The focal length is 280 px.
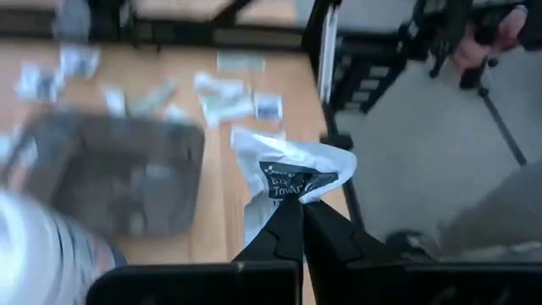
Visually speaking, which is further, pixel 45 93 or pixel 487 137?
pixel 487 137

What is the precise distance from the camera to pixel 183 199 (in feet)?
1.240

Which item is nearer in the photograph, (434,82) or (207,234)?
(207,234)

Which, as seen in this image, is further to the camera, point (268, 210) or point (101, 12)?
point (101, 12)

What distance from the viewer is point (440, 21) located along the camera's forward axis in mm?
536

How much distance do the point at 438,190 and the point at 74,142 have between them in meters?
1.712

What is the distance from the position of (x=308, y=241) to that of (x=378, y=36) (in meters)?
0.677

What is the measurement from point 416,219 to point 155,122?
1442mm

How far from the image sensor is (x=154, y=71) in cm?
47.3

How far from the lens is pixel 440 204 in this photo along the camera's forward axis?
4.966 feet

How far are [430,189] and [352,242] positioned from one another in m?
1.733

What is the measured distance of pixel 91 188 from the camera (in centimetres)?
36.0

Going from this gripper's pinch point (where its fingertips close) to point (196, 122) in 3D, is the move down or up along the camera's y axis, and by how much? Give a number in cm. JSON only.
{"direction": "up", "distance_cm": 7.1}

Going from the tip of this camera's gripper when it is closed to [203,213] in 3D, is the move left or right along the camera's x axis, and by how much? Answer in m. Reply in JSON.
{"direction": "left", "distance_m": 0.106}

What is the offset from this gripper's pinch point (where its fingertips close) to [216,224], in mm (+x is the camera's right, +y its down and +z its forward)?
(-88, 77, 264)

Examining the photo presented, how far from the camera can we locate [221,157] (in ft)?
1.385

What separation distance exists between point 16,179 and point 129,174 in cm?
13.3

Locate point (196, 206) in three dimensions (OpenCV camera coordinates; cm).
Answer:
(-10.7, 7.1, 37.8)

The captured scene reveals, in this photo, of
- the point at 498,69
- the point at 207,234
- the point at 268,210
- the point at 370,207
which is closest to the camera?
the point at 268,210

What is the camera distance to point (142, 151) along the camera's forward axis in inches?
15.72

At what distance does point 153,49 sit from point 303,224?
0.516m

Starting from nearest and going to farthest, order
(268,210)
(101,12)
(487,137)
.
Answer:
1. (268,210)
2. (101,12)
3. (487,137)

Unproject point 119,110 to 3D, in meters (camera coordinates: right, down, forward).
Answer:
(-0.239, -0.069, 0.423)

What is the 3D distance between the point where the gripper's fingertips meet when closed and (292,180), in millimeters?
9

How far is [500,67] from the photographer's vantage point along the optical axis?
2277 millimetres

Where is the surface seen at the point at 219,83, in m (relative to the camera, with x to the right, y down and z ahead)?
(-0.096, -0.128, 0.490)

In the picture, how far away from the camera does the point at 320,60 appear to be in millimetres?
512
